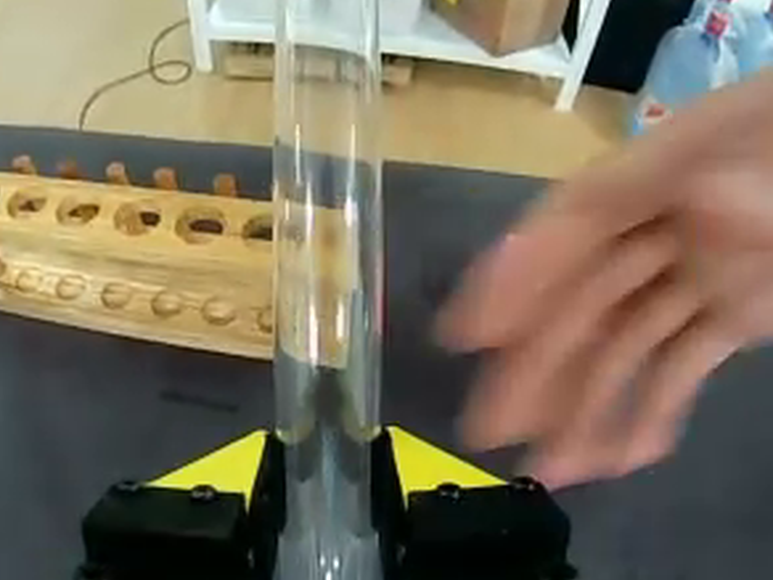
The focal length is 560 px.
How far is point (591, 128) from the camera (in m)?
1.60
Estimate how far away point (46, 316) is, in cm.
28.7
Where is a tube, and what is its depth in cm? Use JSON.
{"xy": [329, 223], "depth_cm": 10.7}
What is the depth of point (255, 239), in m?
0.23
